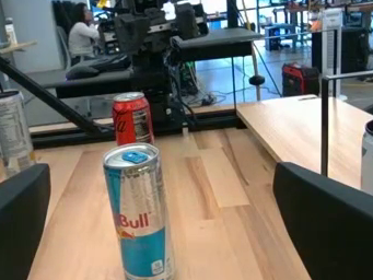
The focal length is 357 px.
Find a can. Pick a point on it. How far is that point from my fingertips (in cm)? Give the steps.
Where the fingertips would meet: pixel (169, 176), depth ≈ 10.9 cm
Can: pixel (141, 217), depth ≈ 31.7 cm
Forward = object depth - fingertip depth = 31.7 - 10.9 = 20.8 cm
Right of the fingertips ≈ -0.4 cm
Down from the fingertips ≈ 7.2 cm
Total distance = √(forward² + right² + down²) = √(20.8² + (-0.4)² + 7.2²) = 22.0 cm
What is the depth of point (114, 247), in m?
0.420
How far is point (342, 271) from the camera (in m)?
0.077
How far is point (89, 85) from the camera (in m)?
1.242
